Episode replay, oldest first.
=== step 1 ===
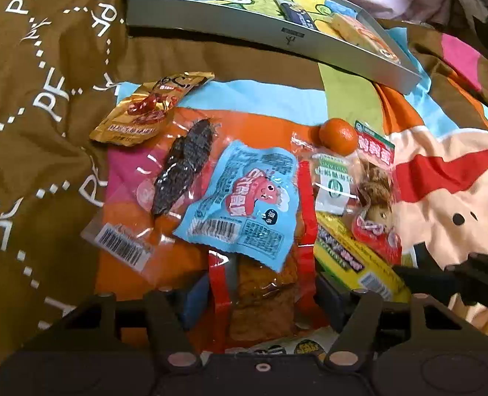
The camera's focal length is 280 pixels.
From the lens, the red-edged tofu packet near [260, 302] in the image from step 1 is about 134 millimeters away.
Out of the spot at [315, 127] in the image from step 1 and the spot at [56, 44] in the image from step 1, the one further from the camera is the spot at [315, 127] in the image from step 1.
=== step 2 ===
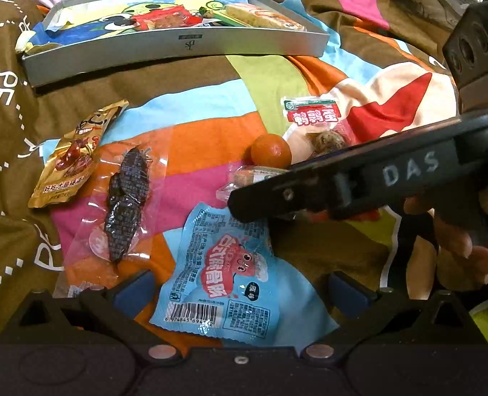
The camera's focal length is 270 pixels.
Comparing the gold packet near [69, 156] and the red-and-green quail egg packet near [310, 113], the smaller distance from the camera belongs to the gold packet.
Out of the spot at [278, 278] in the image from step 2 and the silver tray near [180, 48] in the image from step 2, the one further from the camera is the silver tray near [180, 48] in the image from step 2.
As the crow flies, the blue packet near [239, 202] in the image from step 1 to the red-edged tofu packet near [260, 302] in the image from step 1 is 58 millimeters.
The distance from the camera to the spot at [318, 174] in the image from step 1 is 205 millimeters.
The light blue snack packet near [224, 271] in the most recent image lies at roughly 141 millimeters from the camera.
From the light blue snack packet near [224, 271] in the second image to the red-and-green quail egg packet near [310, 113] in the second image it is 193 millimeters.
